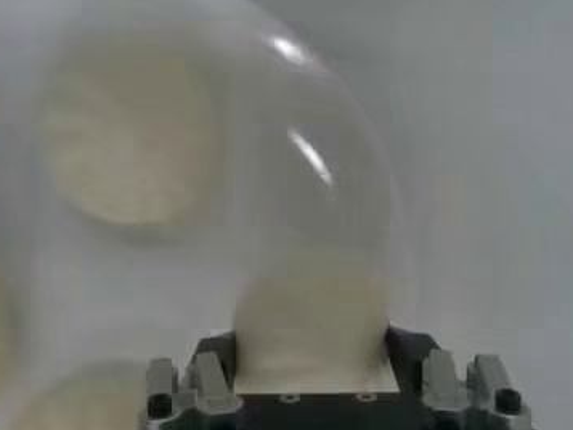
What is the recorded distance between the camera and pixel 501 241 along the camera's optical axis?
12.83 inches

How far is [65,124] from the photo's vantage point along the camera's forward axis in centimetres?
23.6

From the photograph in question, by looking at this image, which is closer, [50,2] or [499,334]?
[50,2]

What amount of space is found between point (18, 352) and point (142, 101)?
124mm

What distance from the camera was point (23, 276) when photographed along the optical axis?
0.231 m

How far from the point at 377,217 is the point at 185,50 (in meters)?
0.125

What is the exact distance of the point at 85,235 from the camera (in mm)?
240

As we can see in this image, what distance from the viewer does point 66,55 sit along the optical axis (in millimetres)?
231

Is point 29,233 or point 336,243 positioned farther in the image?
point 336,243

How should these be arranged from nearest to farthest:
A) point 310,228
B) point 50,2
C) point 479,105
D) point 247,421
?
point 247,421 → point 50,2 → point 310,228 → point 479,105

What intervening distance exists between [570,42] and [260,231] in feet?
0.818

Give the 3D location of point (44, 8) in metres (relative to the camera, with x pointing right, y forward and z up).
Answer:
(-0.102, 0.222, 0.086)

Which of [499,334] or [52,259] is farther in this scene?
[499,334]

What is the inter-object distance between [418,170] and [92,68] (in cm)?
18.1

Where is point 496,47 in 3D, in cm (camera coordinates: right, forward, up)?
(13.1, 32.8, 10.4)

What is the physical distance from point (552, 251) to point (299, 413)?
0.831 feet

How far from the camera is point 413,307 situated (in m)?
0.293

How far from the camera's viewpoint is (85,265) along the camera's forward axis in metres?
0.240

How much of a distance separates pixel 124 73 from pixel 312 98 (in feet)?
0.291

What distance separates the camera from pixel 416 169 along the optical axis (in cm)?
30.6

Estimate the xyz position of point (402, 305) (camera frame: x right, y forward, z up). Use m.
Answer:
(0.063, 0.286, -0.049)

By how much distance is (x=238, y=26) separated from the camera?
0.247 metres

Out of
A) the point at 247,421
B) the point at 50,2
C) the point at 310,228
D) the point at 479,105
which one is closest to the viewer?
the point at 247,421
